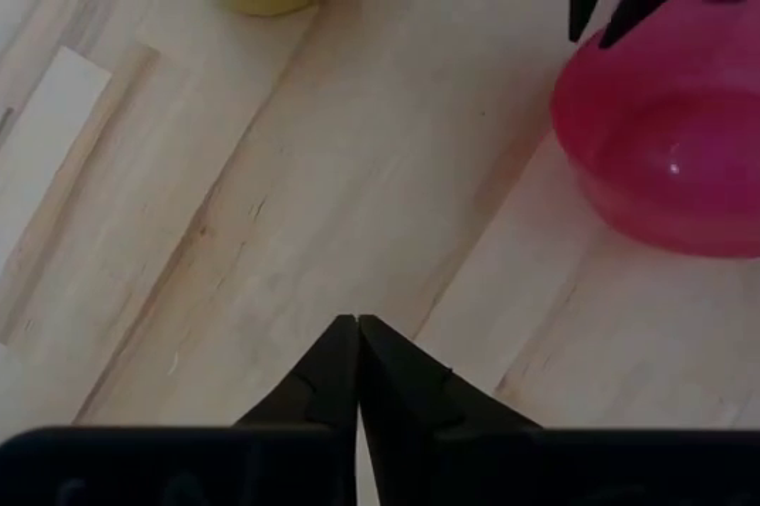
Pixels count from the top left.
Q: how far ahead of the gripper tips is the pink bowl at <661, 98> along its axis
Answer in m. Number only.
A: 0.135
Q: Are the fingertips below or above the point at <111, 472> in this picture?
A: above
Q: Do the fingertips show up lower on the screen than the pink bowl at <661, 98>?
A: yes
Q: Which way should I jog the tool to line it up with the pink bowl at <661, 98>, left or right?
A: right
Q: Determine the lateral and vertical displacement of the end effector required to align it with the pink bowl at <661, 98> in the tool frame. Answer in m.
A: 0.153 to the right; 0.054 up
